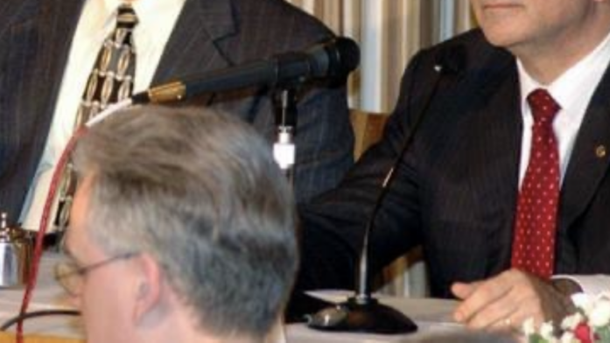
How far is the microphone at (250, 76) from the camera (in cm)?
651.6
